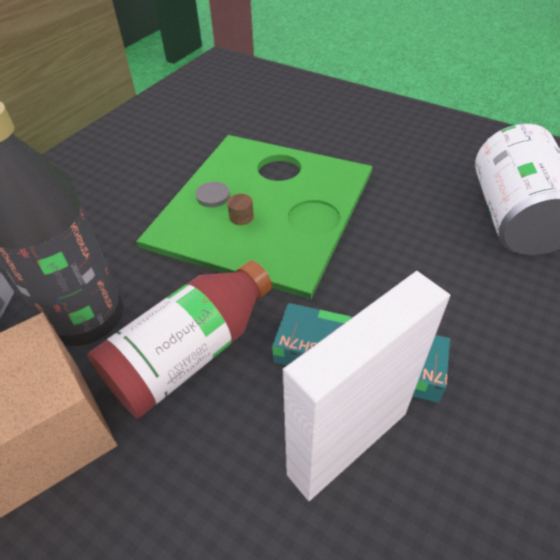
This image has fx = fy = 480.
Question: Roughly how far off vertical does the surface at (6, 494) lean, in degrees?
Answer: about 0 deg

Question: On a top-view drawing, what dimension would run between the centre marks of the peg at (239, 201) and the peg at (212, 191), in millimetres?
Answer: about 45 mm

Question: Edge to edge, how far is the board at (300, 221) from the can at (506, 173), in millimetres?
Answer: about 105 mm

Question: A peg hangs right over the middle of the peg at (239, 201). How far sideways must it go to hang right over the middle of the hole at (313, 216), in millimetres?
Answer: about 72 mm

